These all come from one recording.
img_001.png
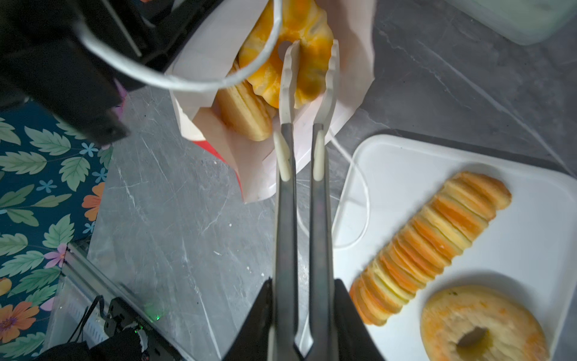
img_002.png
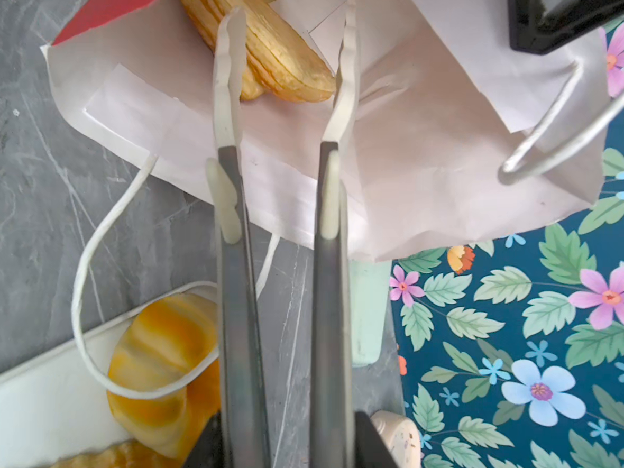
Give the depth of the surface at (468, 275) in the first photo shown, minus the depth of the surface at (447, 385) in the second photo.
-349 millimetres
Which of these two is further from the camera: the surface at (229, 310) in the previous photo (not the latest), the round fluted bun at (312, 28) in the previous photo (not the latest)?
the surface at (229, 310) in the previous photo (not the latest)
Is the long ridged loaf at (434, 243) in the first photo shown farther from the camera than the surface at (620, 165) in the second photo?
no
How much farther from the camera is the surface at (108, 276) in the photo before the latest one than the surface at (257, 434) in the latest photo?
369 millimetres
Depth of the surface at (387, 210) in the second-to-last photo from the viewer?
249 millimetres
